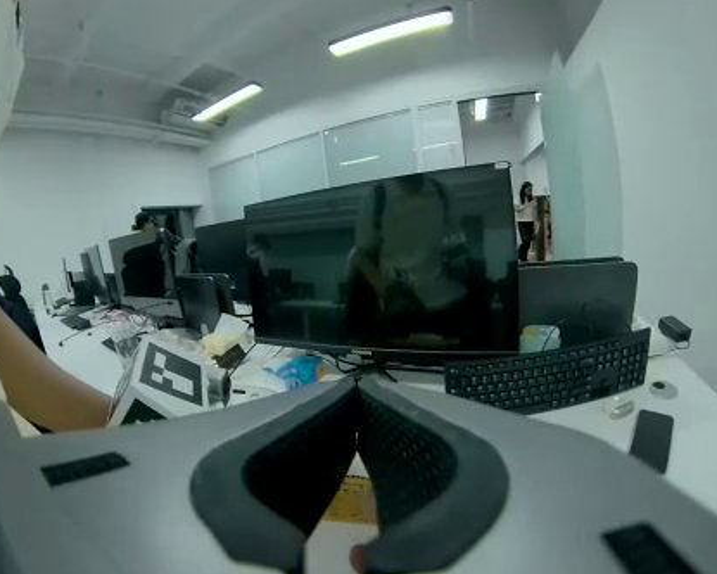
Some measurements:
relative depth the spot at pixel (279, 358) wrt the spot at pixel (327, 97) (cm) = -201
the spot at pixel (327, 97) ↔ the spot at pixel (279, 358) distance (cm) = 324
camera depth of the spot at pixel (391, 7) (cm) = 188
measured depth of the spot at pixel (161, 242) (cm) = 81
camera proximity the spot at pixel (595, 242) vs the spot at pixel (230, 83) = spot at pixel (595, 242)
